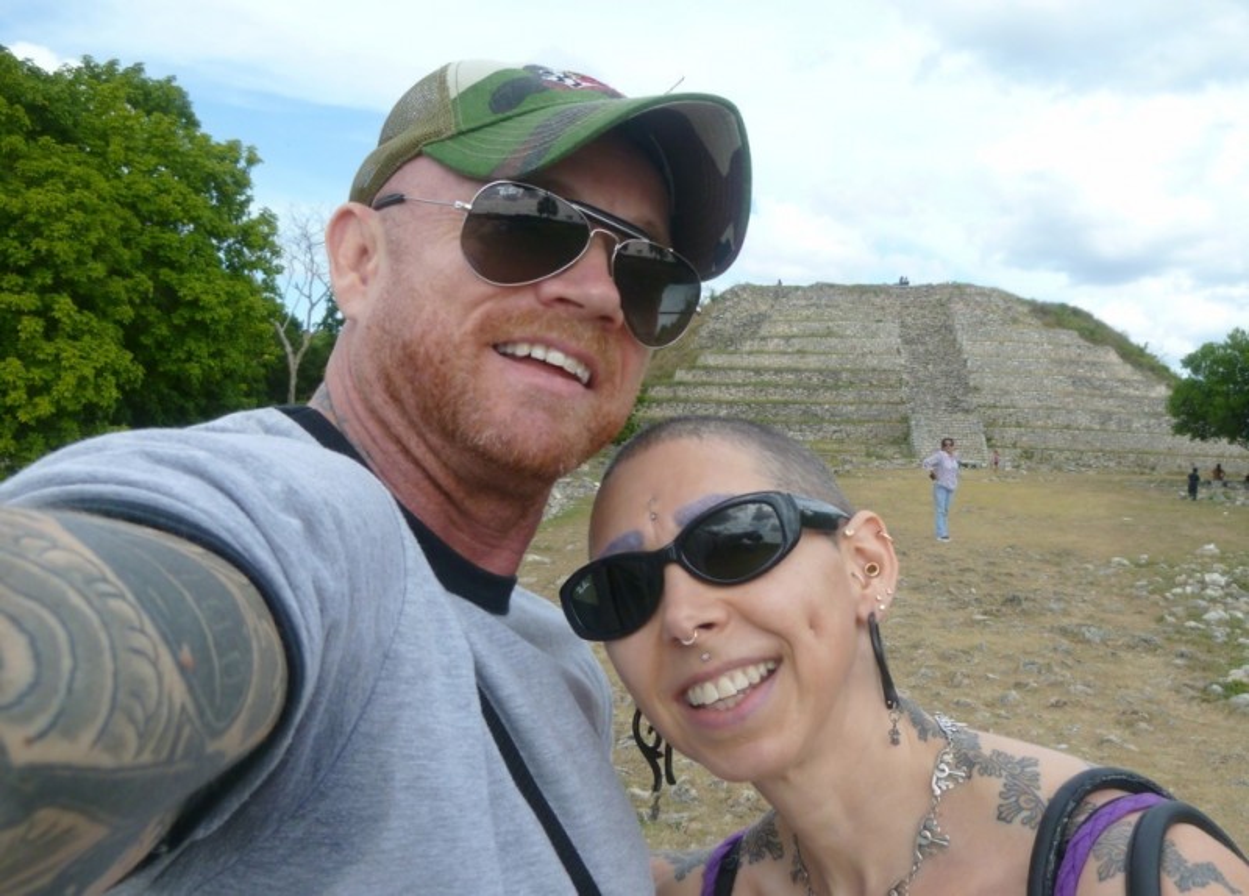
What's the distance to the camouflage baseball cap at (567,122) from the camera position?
Approx. 69.3cm
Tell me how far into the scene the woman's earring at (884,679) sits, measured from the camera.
Approx. 80.1cm
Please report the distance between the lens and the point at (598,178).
Approx. 74.3cm
